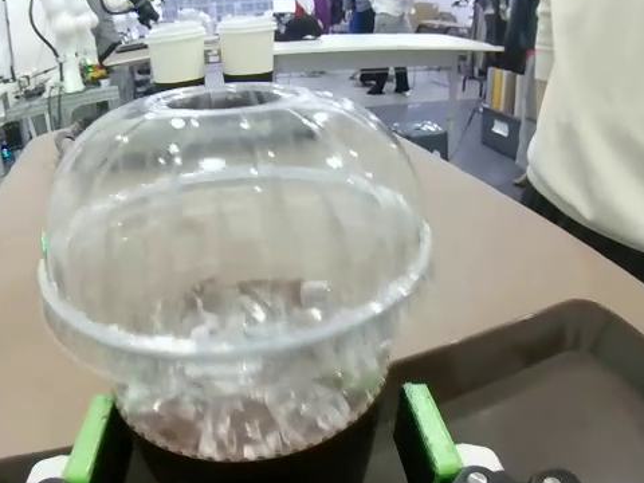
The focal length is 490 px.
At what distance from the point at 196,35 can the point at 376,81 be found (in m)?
4.699

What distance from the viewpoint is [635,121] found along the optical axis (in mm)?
420

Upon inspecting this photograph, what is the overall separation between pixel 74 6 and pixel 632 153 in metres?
2.924

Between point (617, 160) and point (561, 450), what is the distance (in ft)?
1.191

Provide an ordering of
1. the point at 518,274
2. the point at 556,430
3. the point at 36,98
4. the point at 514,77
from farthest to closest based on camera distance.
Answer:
the point at 514,77
the point at 36,98
the point at 518,274
the point at 556,430

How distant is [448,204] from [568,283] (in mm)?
165

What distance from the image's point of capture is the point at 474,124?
390.9 centimetres

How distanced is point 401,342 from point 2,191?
23.45 inches

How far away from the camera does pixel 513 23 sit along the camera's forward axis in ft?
8.220

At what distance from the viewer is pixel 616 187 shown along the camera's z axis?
457mm

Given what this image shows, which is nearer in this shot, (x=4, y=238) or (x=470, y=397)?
(x=470, y=397)

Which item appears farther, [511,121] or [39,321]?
[511,121]

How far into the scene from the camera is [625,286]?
34.9cm

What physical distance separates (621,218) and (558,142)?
0.122 meters

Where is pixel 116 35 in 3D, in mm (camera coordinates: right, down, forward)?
(-1489, -1507, 3108)

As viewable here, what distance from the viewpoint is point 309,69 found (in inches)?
76.83

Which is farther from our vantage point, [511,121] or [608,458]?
[511,121]

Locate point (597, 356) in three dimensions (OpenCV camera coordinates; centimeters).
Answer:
(17.8, 7.3, 27.3)

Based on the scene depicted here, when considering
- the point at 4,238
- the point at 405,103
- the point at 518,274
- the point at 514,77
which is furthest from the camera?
the point at 405,103

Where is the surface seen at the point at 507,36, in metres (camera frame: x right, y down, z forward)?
(1.112, -1.224, 2.592)

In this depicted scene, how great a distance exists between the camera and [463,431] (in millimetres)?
236

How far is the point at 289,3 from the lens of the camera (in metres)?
5.520

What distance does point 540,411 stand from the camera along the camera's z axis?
0.796ft
